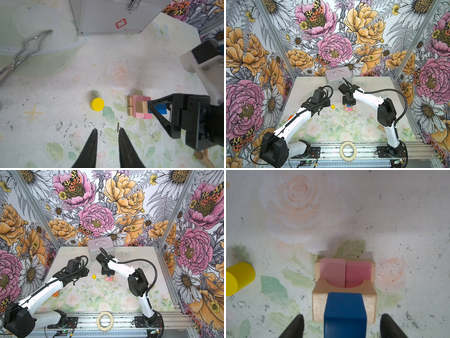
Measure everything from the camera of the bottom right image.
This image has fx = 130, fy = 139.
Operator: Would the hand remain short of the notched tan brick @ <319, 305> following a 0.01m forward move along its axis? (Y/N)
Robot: Y.
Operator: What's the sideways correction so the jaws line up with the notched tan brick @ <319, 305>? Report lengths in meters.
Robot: Left: 0.019m.
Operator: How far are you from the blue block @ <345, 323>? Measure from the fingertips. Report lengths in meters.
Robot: 0.011m.
